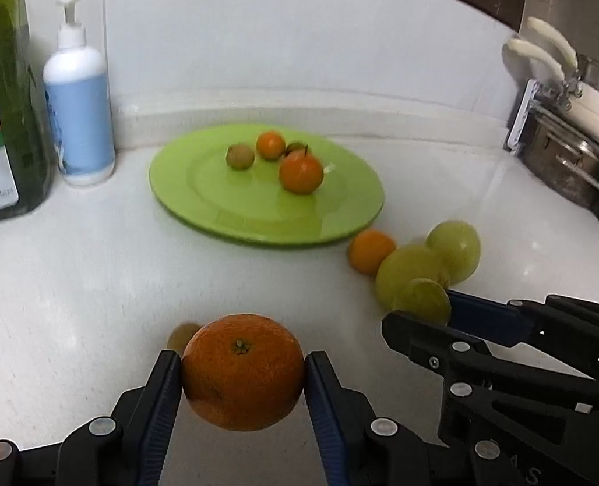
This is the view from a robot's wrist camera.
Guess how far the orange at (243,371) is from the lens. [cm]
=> Estimated at 10.0 cm.
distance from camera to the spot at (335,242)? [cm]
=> Estimated at 29.4 cm.
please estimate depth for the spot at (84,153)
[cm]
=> I'd say 27.8 cm.
